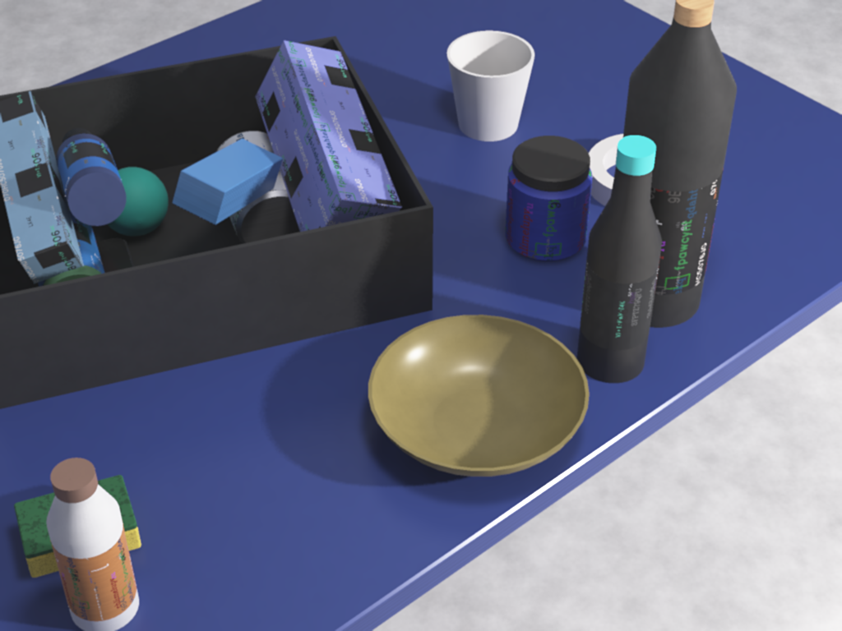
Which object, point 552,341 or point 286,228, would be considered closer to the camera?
point 552,341

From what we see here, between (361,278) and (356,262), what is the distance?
20 millimetres

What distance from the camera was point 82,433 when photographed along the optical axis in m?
1.209

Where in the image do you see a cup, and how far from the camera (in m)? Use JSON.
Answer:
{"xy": [489, 96], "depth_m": 1.476}

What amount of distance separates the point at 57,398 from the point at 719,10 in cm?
231.8

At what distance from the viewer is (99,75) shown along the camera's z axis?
1621 millimetres

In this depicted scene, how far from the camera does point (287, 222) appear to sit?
1358mm

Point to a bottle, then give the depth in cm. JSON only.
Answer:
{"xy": [90, 178], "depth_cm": 122.5}

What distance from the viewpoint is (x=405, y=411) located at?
3.985 feet

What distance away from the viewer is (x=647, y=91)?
1.162 meters

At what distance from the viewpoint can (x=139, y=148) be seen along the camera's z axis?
1.459 m

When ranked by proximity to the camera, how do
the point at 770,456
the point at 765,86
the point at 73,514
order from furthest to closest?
the point at 770,456, the point at 765,86, the point at 73,514

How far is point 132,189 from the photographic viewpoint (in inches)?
53.41

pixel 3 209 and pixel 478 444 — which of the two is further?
pixel 3 209

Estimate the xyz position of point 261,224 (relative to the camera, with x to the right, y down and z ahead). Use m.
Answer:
(-0.150, -0.085, 1.349)

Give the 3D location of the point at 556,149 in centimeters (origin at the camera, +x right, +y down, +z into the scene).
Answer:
(12.7, -15.6, 134.5)

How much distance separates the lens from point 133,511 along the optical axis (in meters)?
1.146

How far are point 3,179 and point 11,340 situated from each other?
0.165m

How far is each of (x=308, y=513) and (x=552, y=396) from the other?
234 mm
